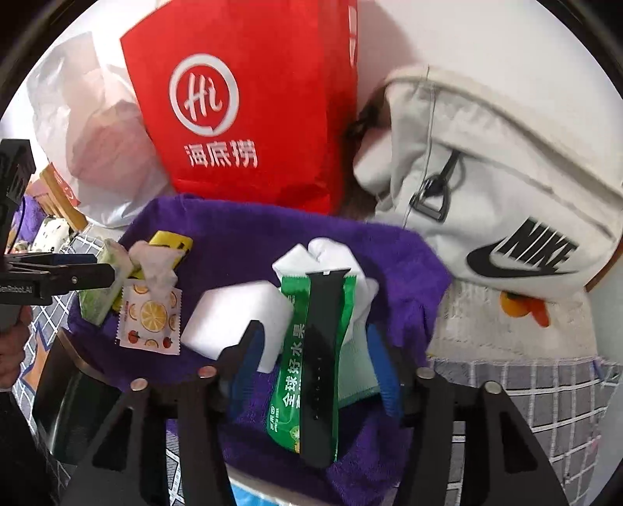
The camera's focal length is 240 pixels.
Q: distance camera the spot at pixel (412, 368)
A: around 7.9 cm
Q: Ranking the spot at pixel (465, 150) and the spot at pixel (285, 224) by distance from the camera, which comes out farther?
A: the spot at pixel (285, 224)
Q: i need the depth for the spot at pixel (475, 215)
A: around 15.7 cm
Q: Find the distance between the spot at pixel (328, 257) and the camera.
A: around 17.7 cm
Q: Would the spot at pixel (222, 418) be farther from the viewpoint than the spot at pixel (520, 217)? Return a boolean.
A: false
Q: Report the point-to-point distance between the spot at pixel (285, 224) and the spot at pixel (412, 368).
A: around 17.9 cm
